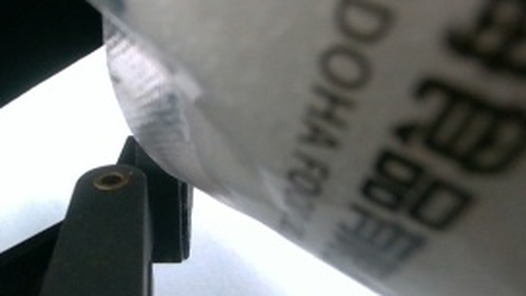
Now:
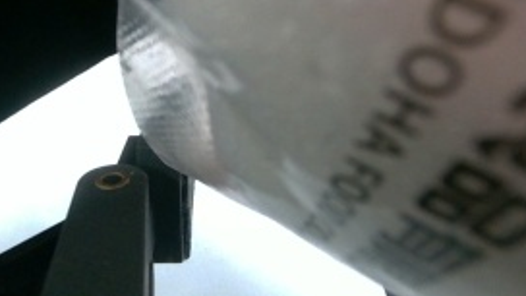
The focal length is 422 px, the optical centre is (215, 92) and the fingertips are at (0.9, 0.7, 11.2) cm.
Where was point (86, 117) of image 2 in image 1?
[87, 103]
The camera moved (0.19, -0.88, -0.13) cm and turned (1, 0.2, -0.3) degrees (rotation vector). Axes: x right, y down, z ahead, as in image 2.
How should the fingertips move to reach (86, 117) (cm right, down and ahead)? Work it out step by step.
Match in image 1: (87, 103)
Lens distortion: small
Corrected for the turn = (87, 103) rotated by (-1, -0.2, 0.3) degrees = (85, 110)
Shift in y = 110 - 117 = -7 px, too small to triangulate
Estimated depth ≈ 33.4 cm
Right of the camera = (x - centre x) × depth / focal length = (86 - 215) × 33.4 / 422 = -10.2 cm
Down from the camera = (y - centre y) × depth / focal length = (117 - 92) × 33.4 / 422 = 2.0 cm
Offset = (right, down, depth) - fingertips = (-10.2, 2.0, 33.4) - (0.9, 0.7, 11.2) = (-11.1, 1.3, 22.2) cm
Would closing now pinch that exact spot? no
